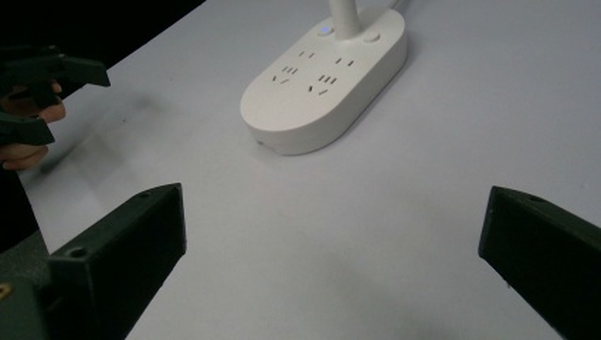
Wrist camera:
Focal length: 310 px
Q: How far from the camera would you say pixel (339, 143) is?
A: 0.247 metres
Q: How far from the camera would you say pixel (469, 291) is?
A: 0.156 metres
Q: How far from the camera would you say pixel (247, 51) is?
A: 0.392 metres
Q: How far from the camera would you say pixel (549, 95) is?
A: 0.211 metres
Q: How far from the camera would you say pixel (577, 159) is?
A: 0.178 metres
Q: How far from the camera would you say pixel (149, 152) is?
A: 0.324 metres
